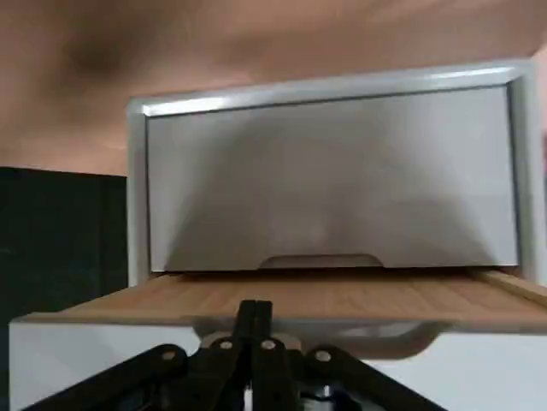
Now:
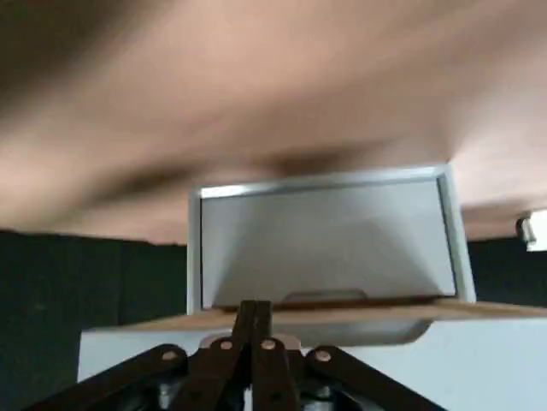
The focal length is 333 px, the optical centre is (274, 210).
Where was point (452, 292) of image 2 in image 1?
[513, 262]
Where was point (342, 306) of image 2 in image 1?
[345, 276]
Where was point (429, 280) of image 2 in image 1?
[478, 245]
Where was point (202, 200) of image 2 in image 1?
[148, 119]
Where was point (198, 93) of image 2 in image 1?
out of view
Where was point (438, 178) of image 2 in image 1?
[509, 84]
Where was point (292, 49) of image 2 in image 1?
out of view
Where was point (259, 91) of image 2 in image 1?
out of view
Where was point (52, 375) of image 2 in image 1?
hidden
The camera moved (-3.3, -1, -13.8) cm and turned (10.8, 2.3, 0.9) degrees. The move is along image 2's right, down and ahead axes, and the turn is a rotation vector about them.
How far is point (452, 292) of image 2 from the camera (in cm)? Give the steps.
In image 1: (513, 262)
Lens distortion: small
Corrected for the turn = (513, 262) rotated by (-10.8, -2.3, -0.9) degrees = (505, 323)
Disparity in x = 505 - 452 = 53 px
Pixels from centre = 505 - 274 = 231 px
Depth = (focal length * move right - pixels from centre * move ahead) / disparity = (333 * (-3.3) - 231 * (-13.8)) / 53 = (-1098.9 - (-3187.8)) / 53 = 2088.9 / 53 = 39.4 cm
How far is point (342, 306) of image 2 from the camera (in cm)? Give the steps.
In image 1: (345, 276)
Lens distortion: small
Corrected for the turn = (345, 276) rotated by (-10.8, -2.3, -0.9) degrees = (336, 343)
Disparity in y = 343 - 306 = 37 px
Pixels from centre = 343 - 210 = 133 px
Depth = (focal length * move down - pixels from centre * move ahead) / disparity = (333 * (-1) - 133 * (-13.8)) / 37 = (-333 - (-1835.4)) / 37 = 1502.4 / 37 = 40.6 cm
